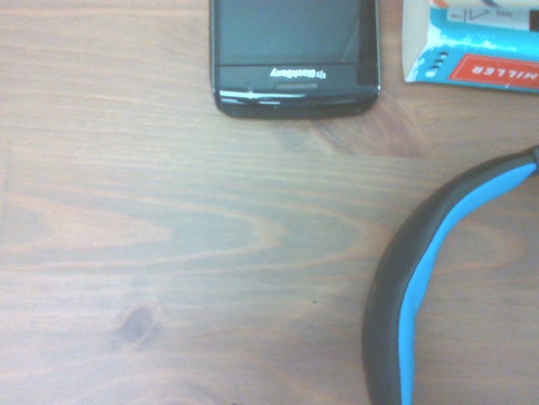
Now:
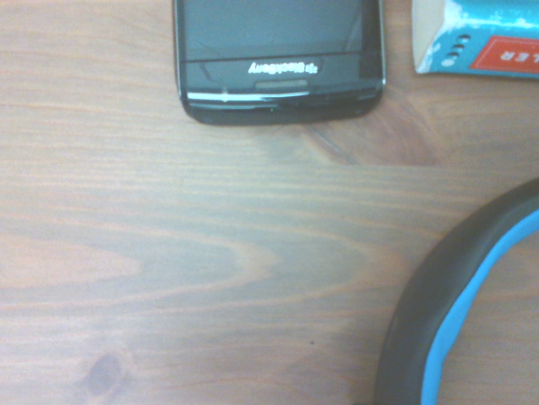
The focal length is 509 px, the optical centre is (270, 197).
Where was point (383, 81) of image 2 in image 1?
[378, 87]
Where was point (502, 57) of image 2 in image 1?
[473, 71]
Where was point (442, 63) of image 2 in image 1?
[426, 74]
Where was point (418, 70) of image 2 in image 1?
[406, 79]
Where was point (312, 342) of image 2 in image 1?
[314, 302]
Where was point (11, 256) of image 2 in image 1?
[61, 221]
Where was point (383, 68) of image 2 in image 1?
[379, 77]
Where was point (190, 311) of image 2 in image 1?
[213, 273]
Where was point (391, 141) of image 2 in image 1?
[383, 137]
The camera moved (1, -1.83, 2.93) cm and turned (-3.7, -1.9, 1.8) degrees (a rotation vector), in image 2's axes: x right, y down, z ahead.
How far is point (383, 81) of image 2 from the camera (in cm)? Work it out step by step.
In image 1: (378, 87)
Lens distortion: small
Without the rotation = (378, 87) rotated by (3.7, 1.9, -1.8) degrees = (394, 47)
Disparity in y = 47 - 81 = -34 px
Pixels from centre = 47 - 197 = -150 px
Depth = (focal length · move down - pixels from centre · move ahead) / disparity = (509 · (-1.83) - (-150) · 2.93) / (-34) = (-931.47 - (-439.5)) / (-34) = -491.97 / (-34) = 14.5 cm
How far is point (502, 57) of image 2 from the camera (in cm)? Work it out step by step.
In image 1: (473, 71)
Lens distortion: small
Without the rotation = (473, 71) rotated by (3.7, 1.9, -1.8) degrees = (492, 27)
Disparity in y = 27 - 57 = -30 px
Pixels from centre = 27 - 197 = -170 px
Depth = (focal length · move down - pixels from centre · move ahead) / disparity = (509 · (-1.83) - (-170) · 2.93) / (-30) = (-931.47 - (-498.1)) / (-30) = -433.37 / (-30) = 14.4 cm
